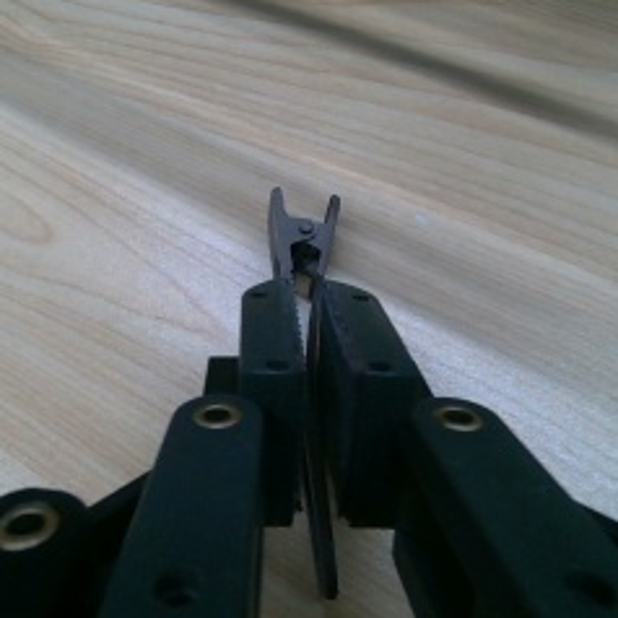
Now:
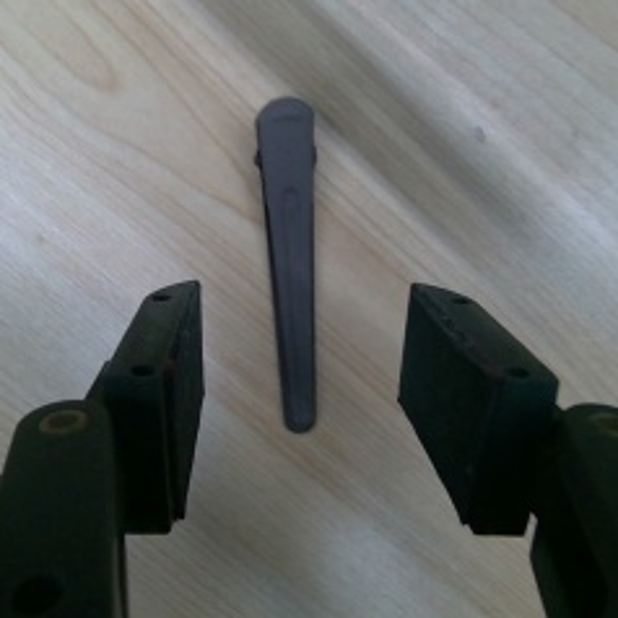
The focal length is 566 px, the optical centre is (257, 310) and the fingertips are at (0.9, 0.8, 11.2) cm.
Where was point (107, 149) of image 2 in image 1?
[38, 291]
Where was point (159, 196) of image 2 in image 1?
[93, 325]
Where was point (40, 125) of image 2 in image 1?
out of view
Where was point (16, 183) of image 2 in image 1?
out of view
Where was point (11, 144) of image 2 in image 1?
out of view
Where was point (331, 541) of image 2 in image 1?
out of view
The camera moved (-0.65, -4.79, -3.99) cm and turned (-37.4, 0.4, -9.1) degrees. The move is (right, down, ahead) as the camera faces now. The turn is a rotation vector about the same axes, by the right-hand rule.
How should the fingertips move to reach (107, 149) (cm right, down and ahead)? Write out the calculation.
Match in image 1: (38, 291)
Lens distortion: small
With the camera's turn undone = (38, 291) rotated by (37.4, -0.4, 9.1) degrees = (6, -207)
Parallax in y = -207 - 149 = -356 px
Pixels from centre = -207 - 310 = -517 px
Depth = (focal length × move down - pixels from centre × move ahead) / parallax = (566 × (-4.79) - (-517) × (-3.99)) / (-356) = (-2711.14 - 2062.83) / (-356) = -4773.97 / (-356) = 13.4 cm
Right of the camera = (x - centre x) × depth / focal length = (107 - 257) × 13.4 / 566 = -3.6 cm
Down from the camera = (y - centre y) × depth / focal length = (149 - 310) × 13.4 / 566 = -3.8 cm
From the fingertips = (right, down, depth) - fingertips = (-3.6, -3.8, 13.4) - (0.9, 0.8, 11.2) = (-4.5, -4.6, 2.2) cm
If I closed now, would that point be between the fingertips? no
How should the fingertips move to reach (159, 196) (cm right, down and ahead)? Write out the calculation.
Match in image 1: (93, 325)
Lens distortion: small
With the camera's turn undone = (93, 325) rotated by (37.4, -0.4, 9.1) degrees = (81, -136)
Parallax in y = -136 - 196 = -332 px
Pixels from centre = -136 - 310 = -446 px
Depth = (focal length × move down - pixels from centre × move ahead) / parallax = (566 × (-4.79) - (-446) × (-3.99)) / (-332) = (-2711.14 - 1779.54) / (-332) = -4490.68 / (-332) = 13.5 cm
Right of the camera = (x - centre x) × depth / focal length = (159 - 257) × 13.5 / 566 = -2.3 cm
Down from the camera = (y - centre y) × depth / focal length = (196 - 310) × 13.5 / 566 = -2.7 cm
From the fingertips = (right, down, depth) - fingertips = (-2.3, -2.7, 13.5) - (0.9, 0.8, 11.2) = (-3.2, -3.5, 2.3) cm
If I closed now, would that point be between the fingertips? no
